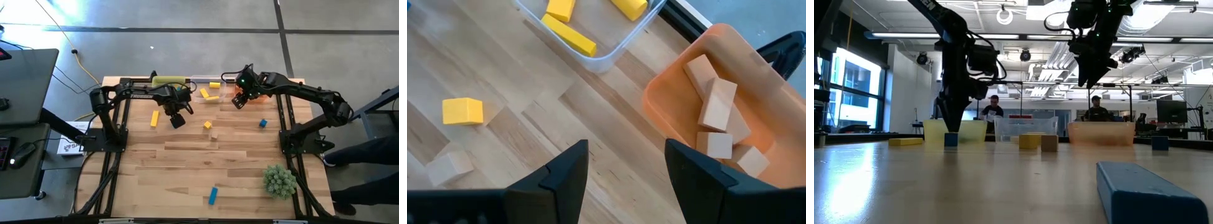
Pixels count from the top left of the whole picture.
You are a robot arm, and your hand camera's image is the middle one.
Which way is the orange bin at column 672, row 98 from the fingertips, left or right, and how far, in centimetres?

Just about 7.4 centimetres to the right.

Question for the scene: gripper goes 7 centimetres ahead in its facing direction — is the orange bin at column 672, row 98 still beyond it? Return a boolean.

true

